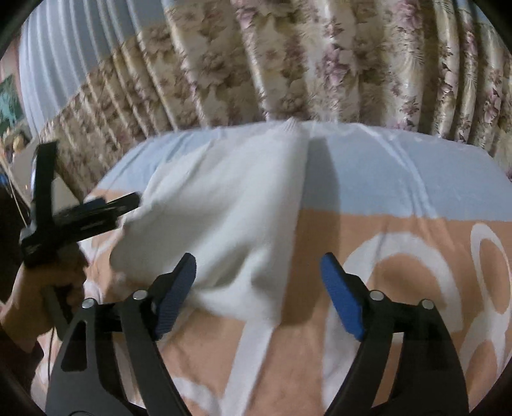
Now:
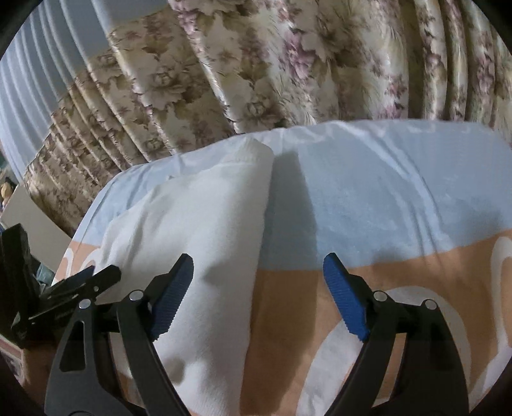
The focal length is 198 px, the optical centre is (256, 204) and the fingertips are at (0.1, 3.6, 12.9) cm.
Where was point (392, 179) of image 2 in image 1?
[396, 167]
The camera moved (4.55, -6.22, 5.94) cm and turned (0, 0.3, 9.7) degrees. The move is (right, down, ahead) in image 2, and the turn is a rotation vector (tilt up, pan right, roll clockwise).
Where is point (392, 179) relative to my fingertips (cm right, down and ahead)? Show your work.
In image 1: (396, 167)
Lens distortion: too large to triangulate
Estimated depth ≈ 17.9 cm
Right of the camera ≈ 15.0 cm
Down from the camera ≈ -2.7 cm
Offset = (right, down, depth) - fingertips = (15.0, -2.7, 17.9) - (0.1, 3.6, 12.9) = (14.9, -6.3, 5.0) cm
Between the fingers? no
